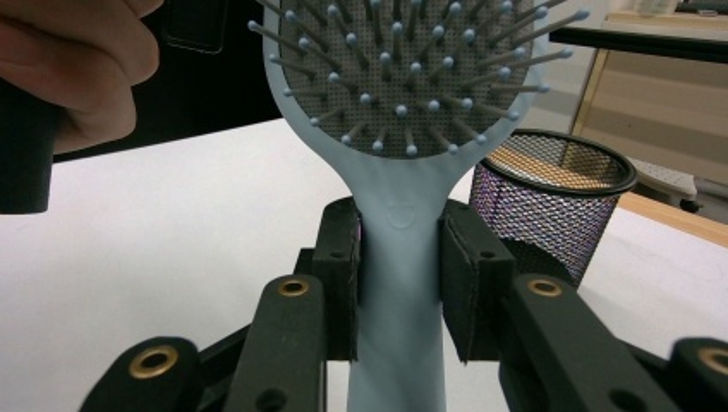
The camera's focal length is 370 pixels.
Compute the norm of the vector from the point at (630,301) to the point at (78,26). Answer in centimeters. 32
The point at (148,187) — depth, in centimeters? 37
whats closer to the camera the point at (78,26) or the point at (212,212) point at (78,26)
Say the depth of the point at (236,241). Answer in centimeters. 30
